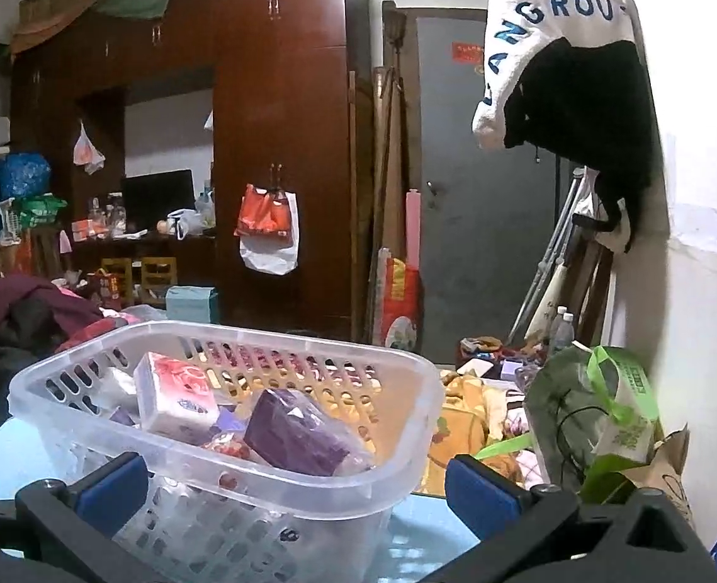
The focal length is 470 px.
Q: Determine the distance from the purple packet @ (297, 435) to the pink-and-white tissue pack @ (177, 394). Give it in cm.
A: Roughly 10cm
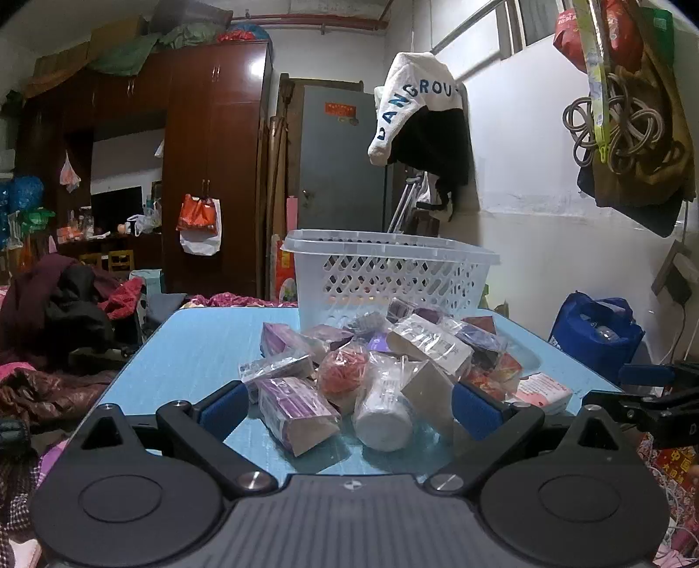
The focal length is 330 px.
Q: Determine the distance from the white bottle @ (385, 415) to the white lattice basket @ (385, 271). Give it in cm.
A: Roughly 21cm
